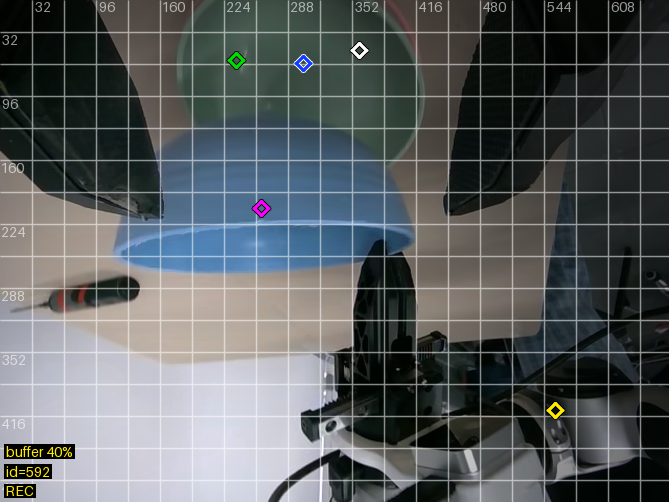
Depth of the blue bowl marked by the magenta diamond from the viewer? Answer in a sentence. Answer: The z-distance from the camera to the blue bowl marked by the magenta diamond is 14.8 centimeters.
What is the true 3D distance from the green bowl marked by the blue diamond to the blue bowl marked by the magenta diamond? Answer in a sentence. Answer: The distance of the green bowl marked by the blue diamond from the blue bowl marked by the magenta diamond is about 16.2 centimeters.
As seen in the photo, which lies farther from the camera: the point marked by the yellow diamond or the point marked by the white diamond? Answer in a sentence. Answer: Of the point marked by the yellow diamond and the point marked by the white diamond, the one sitting further away is the point marked by the yellow diamond.
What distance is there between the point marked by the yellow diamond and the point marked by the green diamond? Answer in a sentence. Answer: distance from the point marked by the yellow diamond to the point marked by the green diamond is roughly 33.6 centimeters
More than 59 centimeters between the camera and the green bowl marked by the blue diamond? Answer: no
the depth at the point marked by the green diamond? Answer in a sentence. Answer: By my estimate, the point marked by the green diamond is 25.4 centimeters from the camera.
